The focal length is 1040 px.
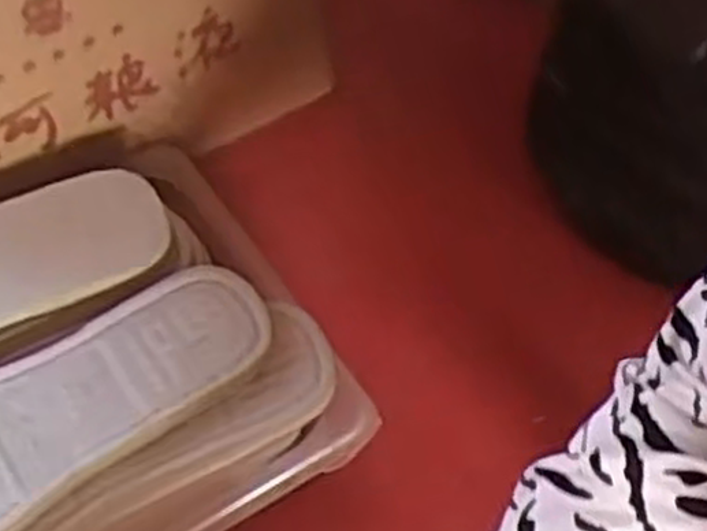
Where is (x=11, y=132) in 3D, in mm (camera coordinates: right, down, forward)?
(-194, -76, 630)

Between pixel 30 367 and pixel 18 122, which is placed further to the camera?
pixel 18 122

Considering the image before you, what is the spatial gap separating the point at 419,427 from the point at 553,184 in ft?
0.55

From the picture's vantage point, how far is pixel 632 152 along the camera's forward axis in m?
0.59

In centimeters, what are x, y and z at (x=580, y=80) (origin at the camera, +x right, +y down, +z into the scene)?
(13.3, -10.8, 59.3)

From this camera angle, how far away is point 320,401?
542mm

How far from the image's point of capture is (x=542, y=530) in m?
0.34

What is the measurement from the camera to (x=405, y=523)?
1.949 ft

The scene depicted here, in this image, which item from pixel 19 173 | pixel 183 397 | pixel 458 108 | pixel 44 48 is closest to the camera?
pixel 183 397

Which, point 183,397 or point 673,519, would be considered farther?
point 183,397

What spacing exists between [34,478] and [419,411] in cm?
22.7

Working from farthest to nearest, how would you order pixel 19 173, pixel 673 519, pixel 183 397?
pixel 19 173 > pixel 183 397 > pixel 673 519

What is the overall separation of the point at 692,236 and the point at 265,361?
25.9 cm

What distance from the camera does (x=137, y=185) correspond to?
603 millimetres

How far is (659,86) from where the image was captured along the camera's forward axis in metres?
0.58

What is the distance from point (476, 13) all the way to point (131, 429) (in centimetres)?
55.8

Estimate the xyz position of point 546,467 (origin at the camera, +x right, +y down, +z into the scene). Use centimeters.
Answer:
(6.7, 7.0, 35.0)

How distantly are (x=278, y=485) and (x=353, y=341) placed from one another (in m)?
0.14

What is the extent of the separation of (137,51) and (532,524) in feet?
1.33

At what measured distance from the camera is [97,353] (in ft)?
1.82

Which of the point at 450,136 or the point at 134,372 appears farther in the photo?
the point at 450,136

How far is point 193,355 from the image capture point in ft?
1.79

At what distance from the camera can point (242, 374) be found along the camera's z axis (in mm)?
553
